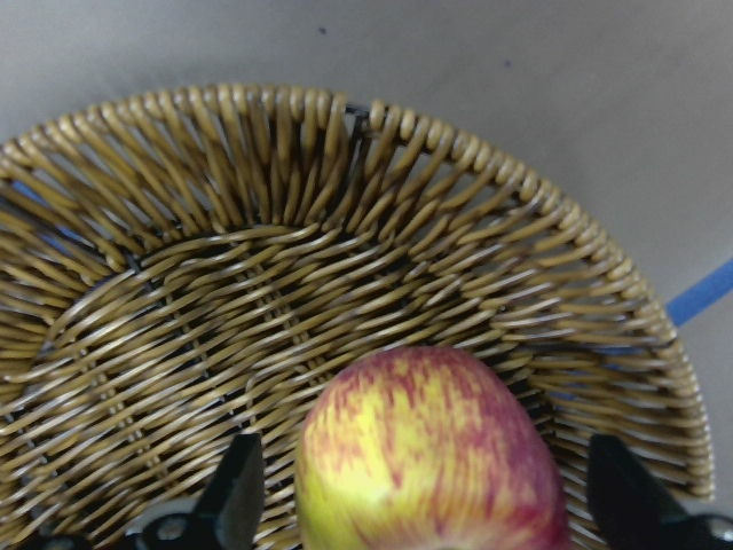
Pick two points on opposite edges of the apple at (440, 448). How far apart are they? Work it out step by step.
True size ≈ 5.9 cm
Edge pixels: (298, 448), (548, 448)
Size in the image = 548 - 298 = 250 px
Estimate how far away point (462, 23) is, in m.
0.142
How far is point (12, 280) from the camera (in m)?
0.141
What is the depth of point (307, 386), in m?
0.162
